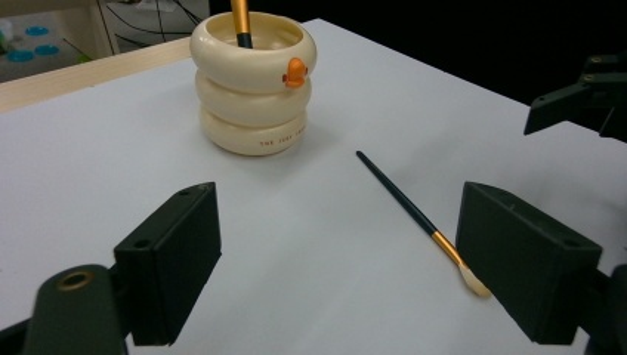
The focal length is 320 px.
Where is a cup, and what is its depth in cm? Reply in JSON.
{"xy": [252, 82], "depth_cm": 23.8}
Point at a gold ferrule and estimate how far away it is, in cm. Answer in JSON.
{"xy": [438, 237], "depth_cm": 25.2}
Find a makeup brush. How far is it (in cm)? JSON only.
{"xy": [244, 34], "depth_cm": 27.2}
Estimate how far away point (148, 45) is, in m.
1.82
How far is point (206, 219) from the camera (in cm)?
9.1
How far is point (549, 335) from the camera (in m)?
0.07
